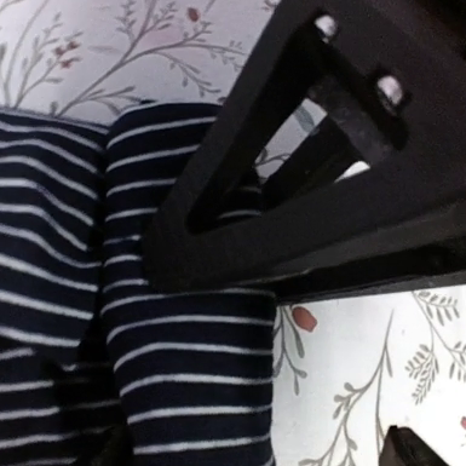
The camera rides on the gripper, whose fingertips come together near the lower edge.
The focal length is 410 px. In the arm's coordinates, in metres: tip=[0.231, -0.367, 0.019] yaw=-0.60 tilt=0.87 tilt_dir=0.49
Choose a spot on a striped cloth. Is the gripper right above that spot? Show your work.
Striped cloth: pixel (26, 337)
Spot straight below the gripper: (224, 437)
Error right in the picture: about -0.056 m
Error up in the picture: about 0.026 m
Picture right, in the arm's axes = (cos(yaw), sin(yaw)) = (cos(-0.60), sin(-0.60)) = (0.825, -0.565)
Picture up, in the arm's axes = (-sin(yaw), cos(yaw)) = (0.565, 0.825)
Move = error right * picture right + error up * picture up = -0.056 * (0.825, -0.565) + 0.026 * (0.565, 0.825) = (-0.032, 0.053) m
Goal = tip + move = (0.231, -0.367) + (-0.032, 0.053) = (0.199, -0.314) m
Length of the move = sqrt((-0.032)^2 + 0.053^2) = 0.062 m
Lined up (within 0.02 m)? 0.062 >= 0.02, so no
